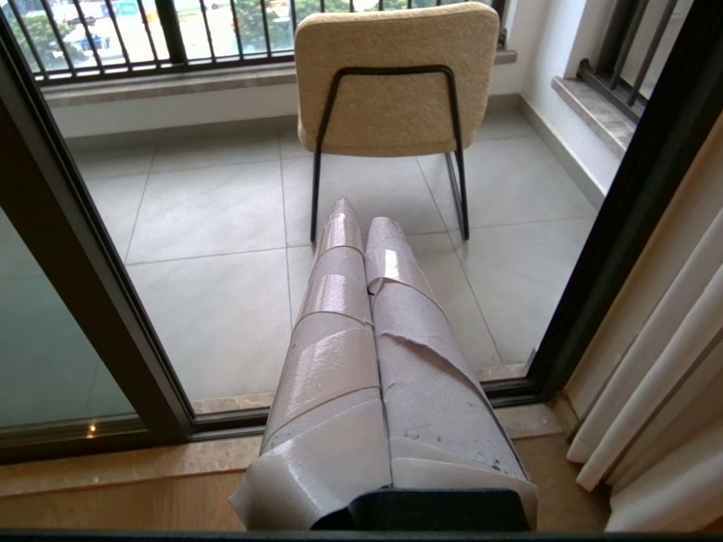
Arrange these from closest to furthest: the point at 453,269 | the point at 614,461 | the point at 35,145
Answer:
the point at 35,145 → the point at 614,461 → the point at 453,269

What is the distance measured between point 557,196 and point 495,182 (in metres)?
0.238

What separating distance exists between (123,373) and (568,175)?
180.1 centimetres

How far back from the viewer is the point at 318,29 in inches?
48.08

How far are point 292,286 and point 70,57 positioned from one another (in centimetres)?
145.6

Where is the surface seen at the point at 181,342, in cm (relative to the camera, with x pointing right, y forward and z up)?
(-55.2, 144.1, -22.1)

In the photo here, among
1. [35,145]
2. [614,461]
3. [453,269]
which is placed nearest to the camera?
[35,145]

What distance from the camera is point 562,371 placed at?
1176 mm

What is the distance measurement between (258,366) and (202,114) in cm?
132.7

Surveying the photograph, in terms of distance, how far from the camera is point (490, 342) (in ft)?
4.844

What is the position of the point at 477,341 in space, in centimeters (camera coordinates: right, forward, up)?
(33.6, 147.9, -21.1)

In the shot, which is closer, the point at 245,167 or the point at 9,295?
the point at 9,295

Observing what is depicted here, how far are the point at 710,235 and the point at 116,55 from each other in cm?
220.5

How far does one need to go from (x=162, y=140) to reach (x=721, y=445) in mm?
2232

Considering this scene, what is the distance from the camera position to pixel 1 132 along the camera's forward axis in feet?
1.884

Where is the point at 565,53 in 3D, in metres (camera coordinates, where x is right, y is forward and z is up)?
(0.795, 2.001, 0.855)

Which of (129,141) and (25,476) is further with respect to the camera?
(129,141)

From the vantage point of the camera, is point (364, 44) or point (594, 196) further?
point (594, 196)

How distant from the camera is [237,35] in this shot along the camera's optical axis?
207.5cm

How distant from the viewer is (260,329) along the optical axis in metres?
1.482

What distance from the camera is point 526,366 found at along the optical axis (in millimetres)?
1380

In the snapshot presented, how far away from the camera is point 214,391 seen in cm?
133.1

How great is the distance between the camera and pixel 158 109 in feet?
6.944
